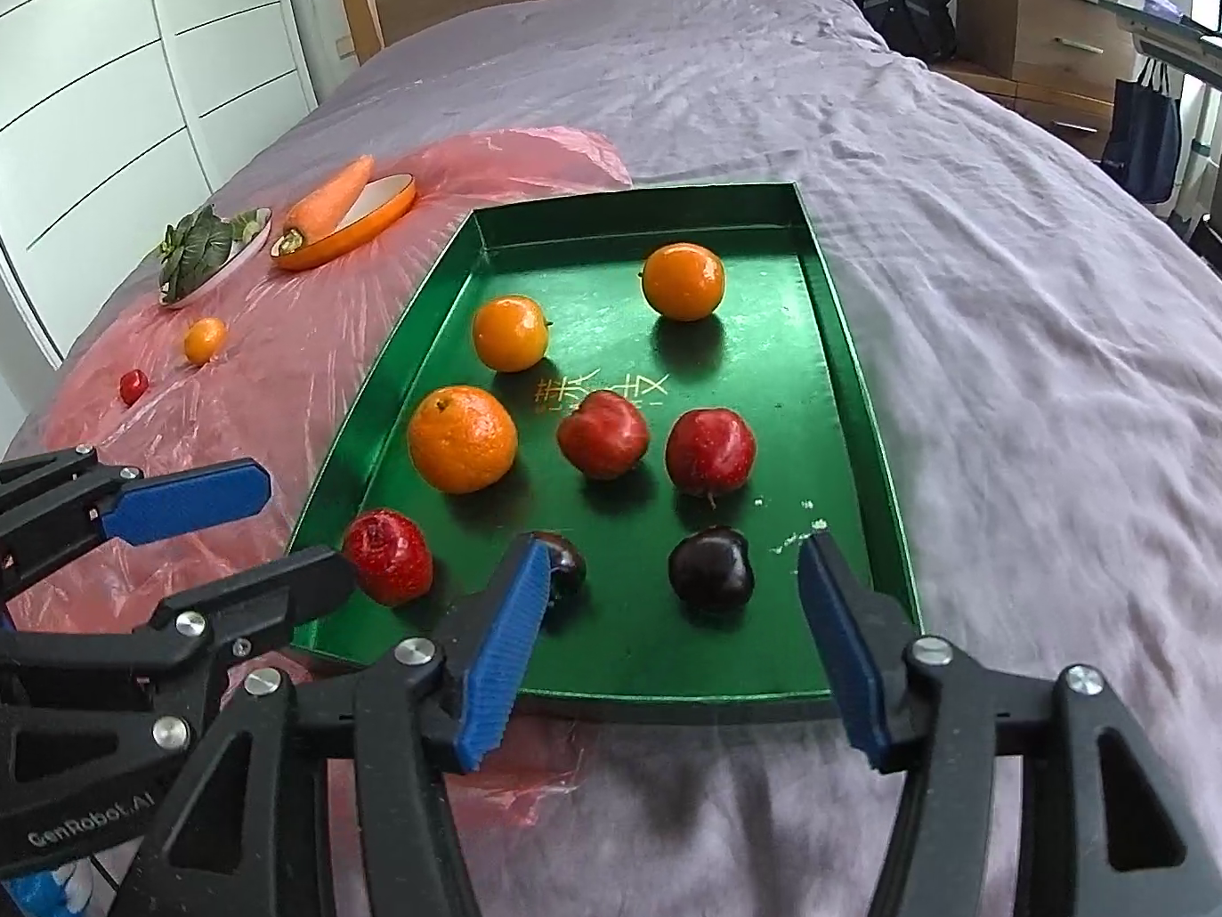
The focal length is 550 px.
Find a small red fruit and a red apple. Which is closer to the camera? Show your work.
Small red fruit: at (389, 554), depth ~ 16.8 cm
Red apple: at (602, 437), depth ~ 19.8 cm
Comparison: 16.8 < 19.8
Closer: small red fruit
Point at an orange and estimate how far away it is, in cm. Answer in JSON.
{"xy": [458, 434], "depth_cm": 19.6}
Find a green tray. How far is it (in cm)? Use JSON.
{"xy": [627, 654], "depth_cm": 16.5}
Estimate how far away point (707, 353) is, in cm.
26.4
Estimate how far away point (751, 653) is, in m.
0.162
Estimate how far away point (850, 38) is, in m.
0.907
